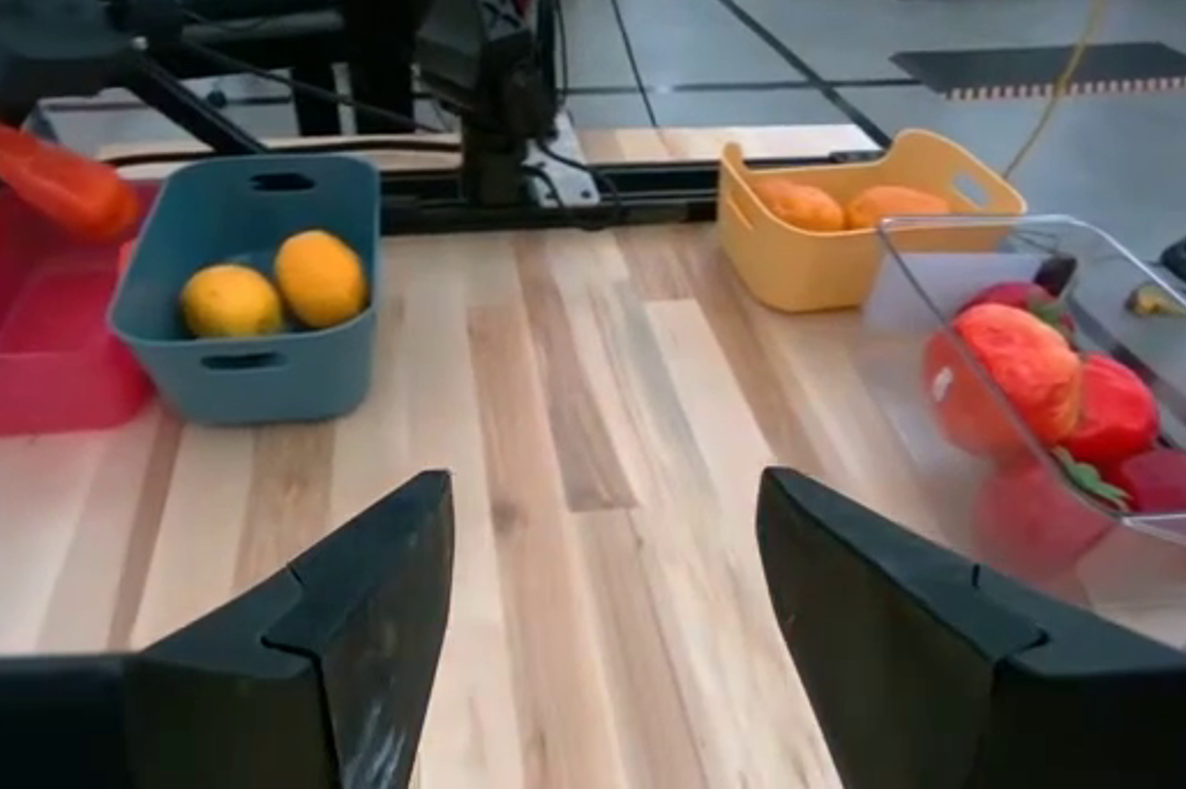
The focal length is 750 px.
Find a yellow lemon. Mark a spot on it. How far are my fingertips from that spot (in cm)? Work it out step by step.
Where the fingertips would meet: at (607, 506), depth ≈ 10.9 cm
Yellow lemon: at (229, 296), depth ≈ 46.4 cm
Ahead = object depth - fingertip depth = 46.4 - 10.9 = 35.5 cm
Right of the fingertips ≈ -20.2 cm
Down from the fingertips ≈ -7.0 cm
Total distance = √(ahead² + right² + down²) = √(35.5² + (-20.2)² + (-7.0)²) = 41.4 cm
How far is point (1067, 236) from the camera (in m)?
0.493
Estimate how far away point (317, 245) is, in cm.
49.9
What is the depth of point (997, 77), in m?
3.403
